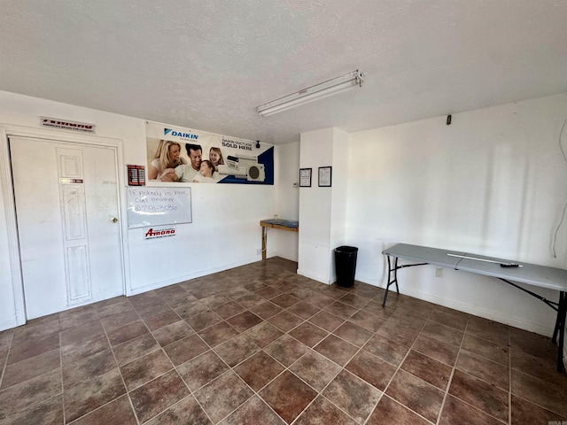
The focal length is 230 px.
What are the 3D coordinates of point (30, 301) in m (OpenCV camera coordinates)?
(-2.97, 1.04, 2.71)

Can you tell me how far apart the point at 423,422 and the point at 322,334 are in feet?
3.52

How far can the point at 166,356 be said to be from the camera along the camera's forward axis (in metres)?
2.15

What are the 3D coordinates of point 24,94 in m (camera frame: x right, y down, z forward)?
(-2.78, -1.27, 2.48)

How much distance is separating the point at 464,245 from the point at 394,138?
1.73 meters

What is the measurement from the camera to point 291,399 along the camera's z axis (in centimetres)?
171

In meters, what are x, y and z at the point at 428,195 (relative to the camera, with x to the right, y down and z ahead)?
(2.00, -0.24, 3.20)

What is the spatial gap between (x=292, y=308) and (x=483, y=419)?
6.25 ft

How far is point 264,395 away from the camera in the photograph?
1738 mm

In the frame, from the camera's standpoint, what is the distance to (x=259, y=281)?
3.90 metres

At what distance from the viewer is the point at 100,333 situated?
249cm

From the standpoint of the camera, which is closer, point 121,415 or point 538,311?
point 121,415

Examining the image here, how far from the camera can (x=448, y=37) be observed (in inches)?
59.5

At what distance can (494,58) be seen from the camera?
1741 mm

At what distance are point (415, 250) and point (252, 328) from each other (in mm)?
2316

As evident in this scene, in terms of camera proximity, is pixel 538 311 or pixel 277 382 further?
pixel 538 311

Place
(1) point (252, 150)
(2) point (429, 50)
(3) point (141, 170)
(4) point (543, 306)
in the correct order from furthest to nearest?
1. (1) point (252, 150)
2. (3) point (141, 170)
3. (4) point (543, 306)
4. (2) point (429, 50)

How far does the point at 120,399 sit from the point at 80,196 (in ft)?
7.98

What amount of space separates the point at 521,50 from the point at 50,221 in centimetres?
478

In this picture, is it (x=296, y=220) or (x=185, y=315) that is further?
(x=296, y=220)

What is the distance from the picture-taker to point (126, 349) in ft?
7.35

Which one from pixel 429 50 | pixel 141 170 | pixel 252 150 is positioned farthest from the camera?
pixel 252 150

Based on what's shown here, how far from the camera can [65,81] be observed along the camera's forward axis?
85.0 inches
